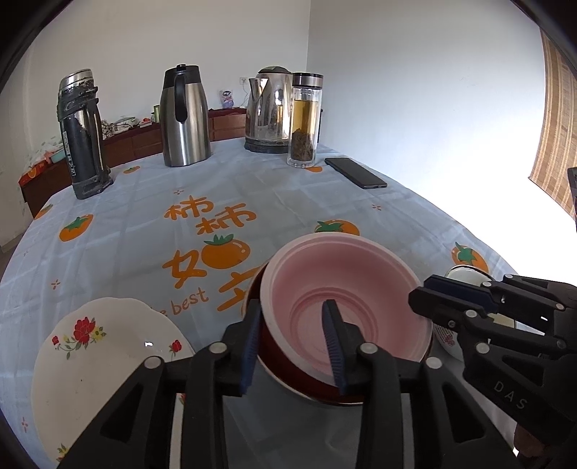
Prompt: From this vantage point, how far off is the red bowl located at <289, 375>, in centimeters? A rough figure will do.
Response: 10cm.

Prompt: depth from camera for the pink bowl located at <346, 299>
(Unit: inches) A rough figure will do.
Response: 7in.

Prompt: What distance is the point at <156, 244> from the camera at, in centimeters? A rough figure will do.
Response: 25cm.

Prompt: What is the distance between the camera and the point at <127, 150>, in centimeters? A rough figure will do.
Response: 150cm.

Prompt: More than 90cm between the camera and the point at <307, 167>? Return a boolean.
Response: False

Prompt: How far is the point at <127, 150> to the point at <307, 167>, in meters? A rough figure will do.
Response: 2.00m.

